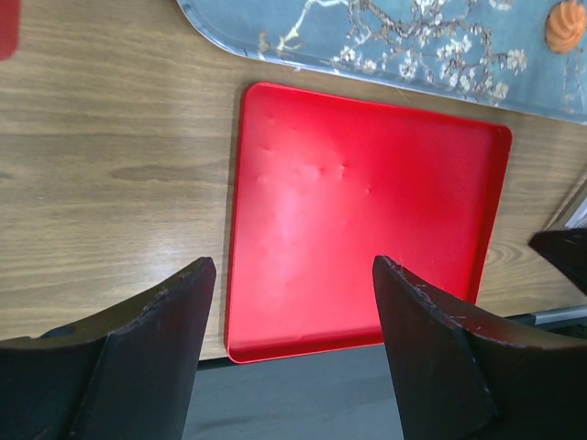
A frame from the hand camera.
Hit the orange swirl from its left side, as seen in the image: would it move toward the picture's middle? Answer in JSON. -> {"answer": "no"}
When the red square lid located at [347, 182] is pulled away from the orange swirl, which side of the red square lid goes last, left or right? Answer in JSON. -> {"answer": "right"}
If you cut the picture in two and binned the half without the part of the blue flowered tray located at [478, 50], which half, right or left, did you bin? Answer in JSON. -> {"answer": "left"}
Pulling the blue flowered tray located at [478, 50] toward the side edge of the photo it's farthest from: left or right? Answer in JSON. -> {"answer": "left"}
If you cropped rows off the top of the photo one at a time, which of the orange swirl or the red square lid would disappear first? Answer in JSON. -> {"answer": "the orange swirl"}
